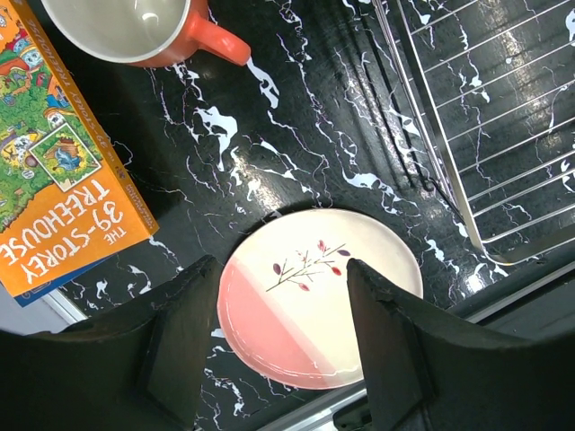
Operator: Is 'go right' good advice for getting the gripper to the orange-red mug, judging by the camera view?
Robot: No
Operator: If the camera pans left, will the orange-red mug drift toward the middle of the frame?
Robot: Yes
